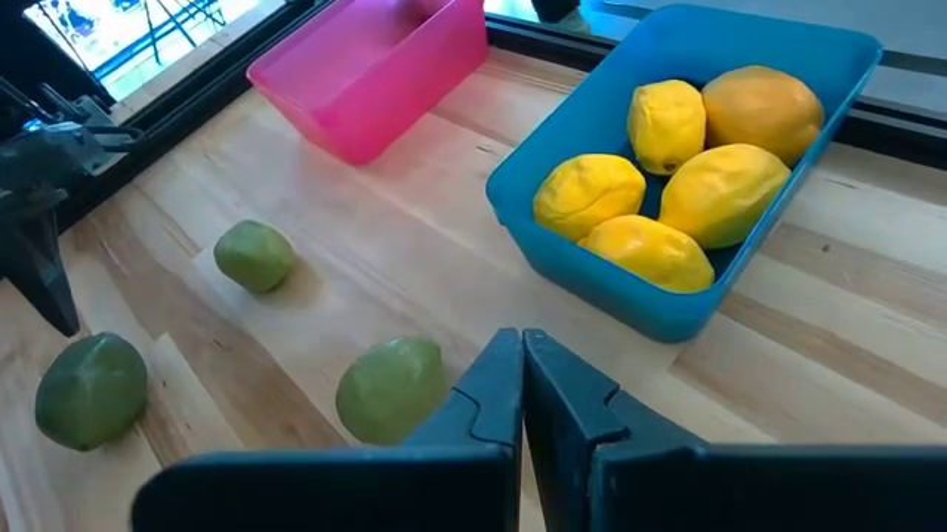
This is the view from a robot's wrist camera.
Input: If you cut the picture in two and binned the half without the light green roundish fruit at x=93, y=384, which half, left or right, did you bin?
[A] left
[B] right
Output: B
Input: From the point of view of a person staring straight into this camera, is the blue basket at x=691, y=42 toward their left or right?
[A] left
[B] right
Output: A
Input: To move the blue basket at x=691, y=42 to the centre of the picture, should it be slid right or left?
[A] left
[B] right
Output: A
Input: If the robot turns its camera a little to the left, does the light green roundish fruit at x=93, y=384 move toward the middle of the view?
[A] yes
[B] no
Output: A
